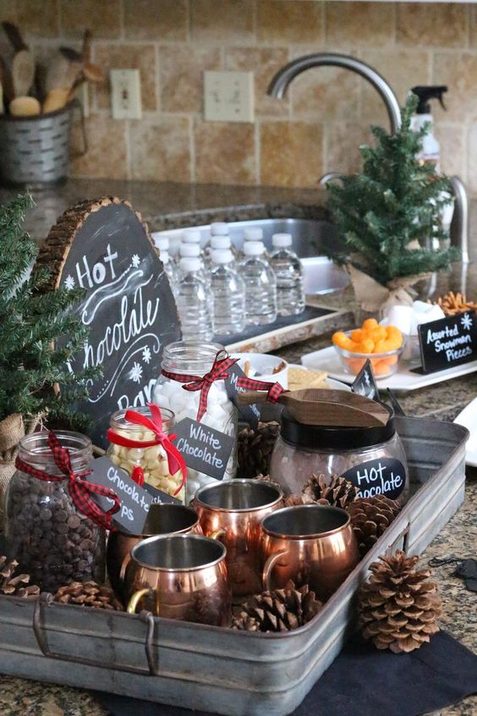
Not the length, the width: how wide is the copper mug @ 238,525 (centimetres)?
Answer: 8 centimetres
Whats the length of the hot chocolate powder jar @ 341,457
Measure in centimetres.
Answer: 13 centimetres
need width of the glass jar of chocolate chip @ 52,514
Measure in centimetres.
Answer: 8 centimetres
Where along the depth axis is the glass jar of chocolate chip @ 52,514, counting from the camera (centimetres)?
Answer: 143 centimetres
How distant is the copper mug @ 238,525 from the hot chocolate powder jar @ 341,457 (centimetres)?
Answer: 15 centimetres
